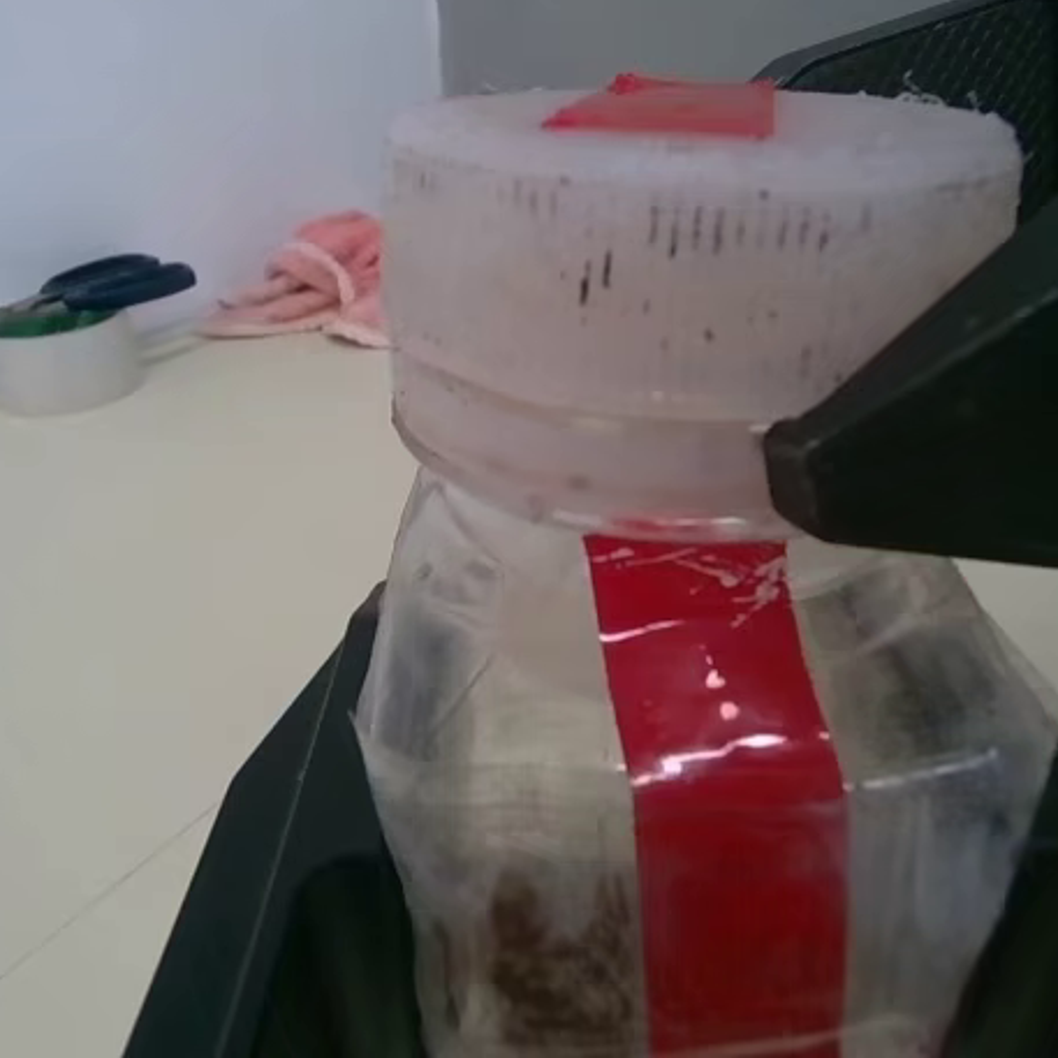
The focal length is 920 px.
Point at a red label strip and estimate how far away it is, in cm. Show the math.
Pixel: (714, 802)
Endpoints: (635, 807), (841, 781)
Apparent span = √((841 − 635)² + (807 − 781)²) = 208 px
Real span ≈ 1.3 cm
Depth = focal length × real span ÷ apparent span = 920 × 1.3 ÷ 208 = 5.8 cm
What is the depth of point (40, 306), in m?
0.543
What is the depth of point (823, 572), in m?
0.062
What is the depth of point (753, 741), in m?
0.056
